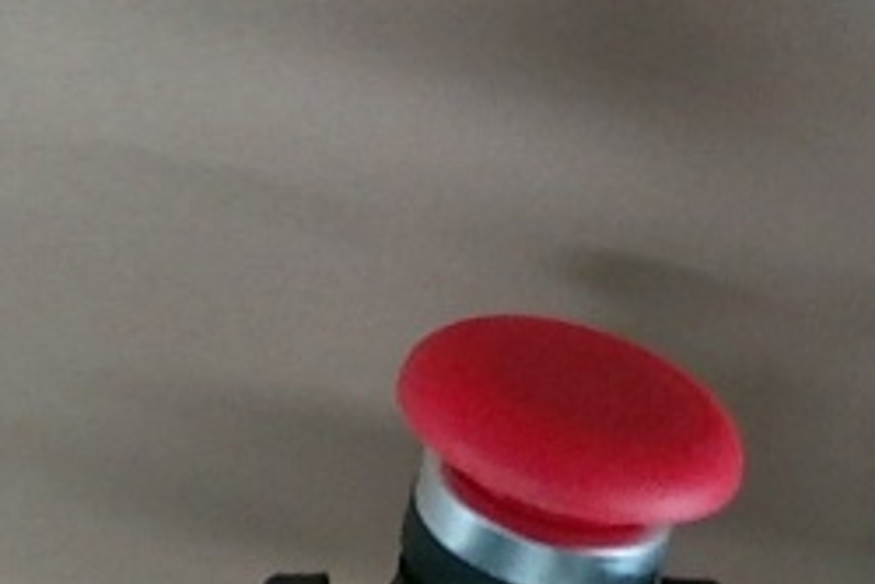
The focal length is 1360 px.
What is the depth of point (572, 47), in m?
0.200
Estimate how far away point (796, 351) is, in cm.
20.7
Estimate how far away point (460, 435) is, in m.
0.154
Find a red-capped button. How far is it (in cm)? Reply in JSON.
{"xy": [568, 428], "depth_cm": 15.6}
